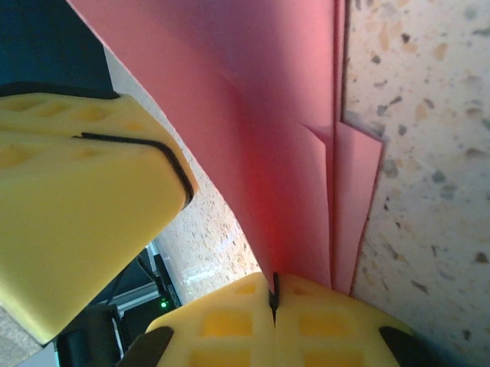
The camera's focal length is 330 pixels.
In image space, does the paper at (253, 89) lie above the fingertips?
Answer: yes
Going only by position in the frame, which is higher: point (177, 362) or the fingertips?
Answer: the fingertips
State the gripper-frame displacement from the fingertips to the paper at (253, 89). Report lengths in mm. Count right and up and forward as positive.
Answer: -5, 55, 6
